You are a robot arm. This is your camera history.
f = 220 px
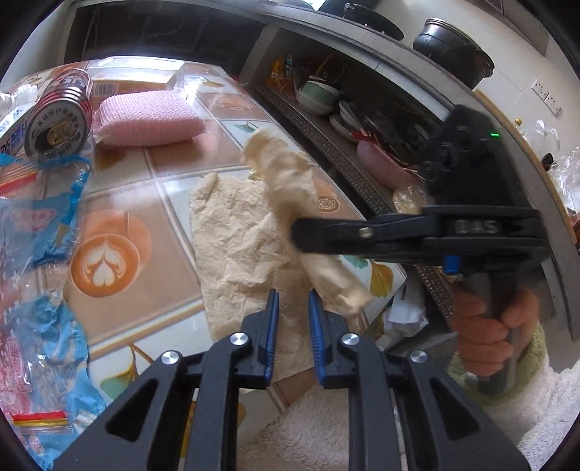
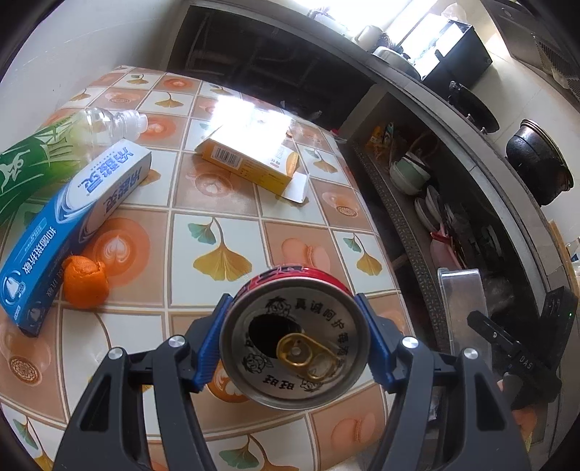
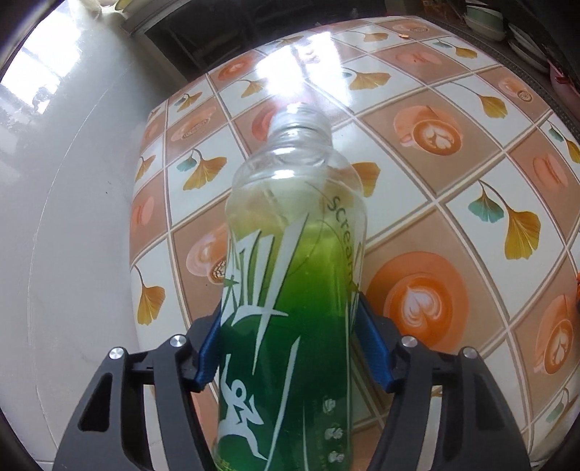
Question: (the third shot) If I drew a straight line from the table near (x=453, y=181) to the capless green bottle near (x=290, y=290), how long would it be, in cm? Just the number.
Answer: 13.6

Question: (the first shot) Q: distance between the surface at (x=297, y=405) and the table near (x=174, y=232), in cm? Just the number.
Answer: 12.8

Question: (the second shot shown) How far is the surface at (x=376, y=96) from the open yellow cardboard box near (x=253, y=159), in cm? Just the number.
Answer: 93.1

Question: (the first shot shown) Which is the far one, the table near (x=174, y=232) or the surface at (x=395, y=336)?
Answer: surface at (x=395, y=336)

